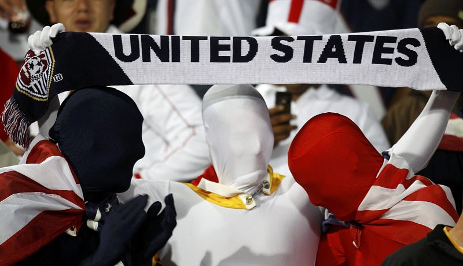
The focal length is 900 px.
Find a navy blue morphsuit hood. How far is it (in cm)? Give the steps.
Position in the image: (100, 139)
Edge pixels: (92, 88), (108, 195)
Apparent size = √((108 − 92)² + (195 − 88)²) = 108 px
Physical size ≈ 25.9 cm
Distance from the camera = focal length × physical size ÷ apparent size = 900 × 25.9 ÷ 108 = 215.8 cm
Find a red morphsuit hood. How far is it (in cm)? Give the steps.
Position in the image: (334, 163)
Edge pixels: (315, 116), (355, 215)
Apparent size = √((355 − 315)² + (215 − 116)²) = 107 px
Physical size ≈ 26.1 cm
Distance from the camera = focal length × physical size ÷ apparent size = 900 × 26.1 ÷ 107 = 219.5 cm
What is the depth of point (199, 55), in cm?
226.4
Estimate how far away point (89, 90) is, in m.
2.22
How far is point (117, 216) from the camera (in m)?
2.10
